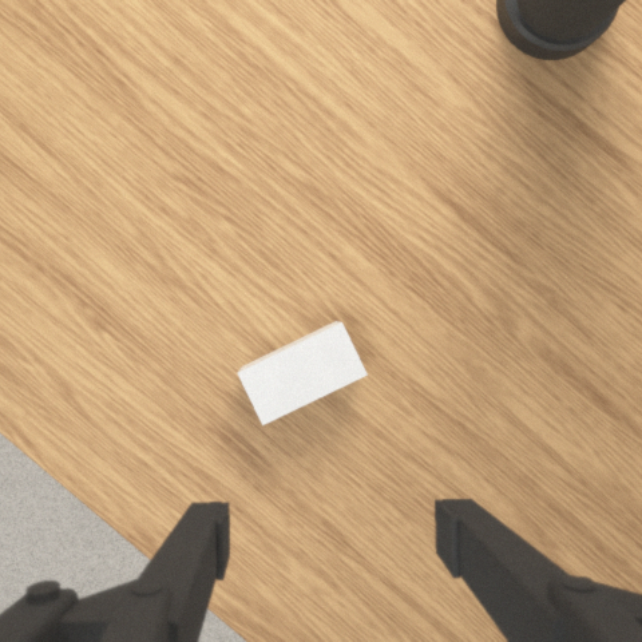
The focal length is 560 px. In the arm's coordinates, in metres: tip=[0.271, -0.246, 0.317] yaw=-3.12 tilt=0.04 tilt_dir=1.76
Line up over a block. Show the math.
Block: pixel (301, 372)
Spot straight below the gripper: (297, 379)
Gap right in the image ≈ 0.003 m
Gap up in the image ≈ 0.005 m
Image right, in the arm's axes = (cos(yaw), sin(yaw)) = (cos(-3.12), sin(-3.12)) = (-1.000, -0.022)
Image up, in the arm's axes = (-sin(yaw), cos(yaw)) = (0.022, -1.000)
Move = gap right × image right + gap up × image up = 0.003 × (-1.000, -0.022) + 0.005 × (0.022, -1.000) = (-0.003, -0.005) m
Goal = tip + move = (0.271, -0.246) + (-0.003, -0.005) = (0.268, -0.251) m
Length of the move = √((-0.003)² + (-0.005)²) = 0.006 m
Lined up before moving (within 0.02 m)? 0.006 < 0.02, so yes
